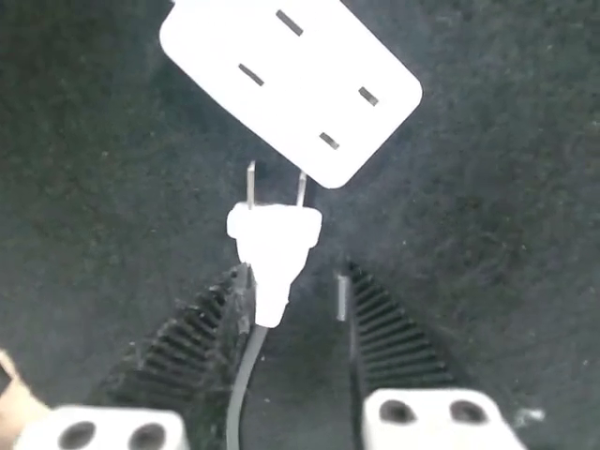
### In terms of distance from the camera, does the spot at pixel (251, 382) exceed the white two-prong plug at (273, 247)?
Yep.

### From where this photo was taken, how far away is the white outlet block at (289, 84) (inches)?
3.8 in.

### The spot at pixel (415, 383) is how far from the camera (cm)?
8.5 cm.

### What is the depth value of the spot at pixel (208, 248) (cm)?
12.2 cm.

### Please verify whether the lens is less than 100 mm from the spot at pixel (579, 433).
Nope.

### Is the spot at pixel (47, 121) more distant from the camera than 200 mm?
Nope.

